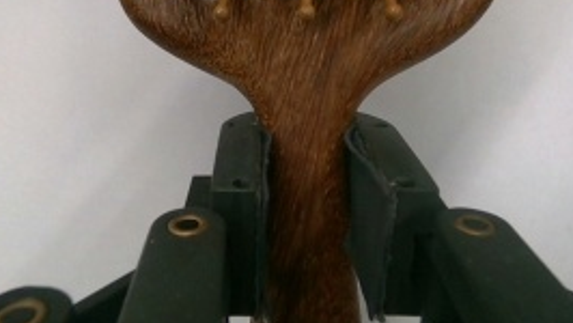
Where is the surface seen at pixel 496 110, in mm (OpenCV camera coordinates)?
(70, -17, 159)

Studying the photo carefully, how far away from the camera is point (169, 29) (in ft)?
0.242

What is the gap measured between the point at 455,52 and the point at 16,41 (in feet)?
0.616

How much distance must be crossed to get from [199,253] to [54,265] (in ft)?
0.404

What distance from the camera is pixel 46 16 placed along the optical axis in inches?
8.09

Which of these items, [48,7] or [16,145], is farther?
[48,7]

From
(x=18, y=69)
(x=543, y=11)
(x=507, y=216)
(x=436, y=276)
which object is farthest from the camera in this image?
(x=18, y=69)

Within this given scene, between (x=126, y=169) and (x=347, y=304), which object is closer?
(x=347, y=304)

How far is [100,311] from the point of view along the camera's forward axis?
6.4 centimetres

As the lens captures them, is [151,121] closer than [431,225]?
No

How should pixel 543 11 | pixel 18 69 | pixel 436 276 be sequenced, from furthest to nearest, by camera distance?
pixel 18 69
pixel 543 11
pixel 436 276

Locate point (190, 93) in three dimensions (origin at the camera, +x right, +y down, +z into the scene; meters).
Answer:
(-0.038, -0.026, 0.179)

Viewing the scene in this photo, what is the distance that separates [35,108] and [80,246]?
2.58 inches

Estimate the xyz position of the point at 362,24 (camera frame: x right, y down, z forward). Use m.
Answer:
(0.013, -0.023, 0.077)

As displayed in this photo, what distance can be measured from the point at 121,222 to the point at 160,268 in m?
0.112

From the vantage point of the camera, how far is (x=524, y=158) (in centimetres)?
15.3

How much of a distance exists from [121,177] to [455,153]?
11.7 centimetres

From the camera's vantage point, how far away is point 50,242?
166 millimetres

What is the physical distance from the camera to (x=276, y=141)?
0.080 meters

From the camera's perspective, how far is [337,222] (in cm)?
8.4

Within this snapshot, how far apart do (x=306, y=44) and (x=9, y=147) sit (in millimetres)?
158

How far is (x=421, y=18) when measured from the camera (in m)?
0.079

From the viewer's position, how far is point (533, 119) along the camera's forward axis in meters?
0.157
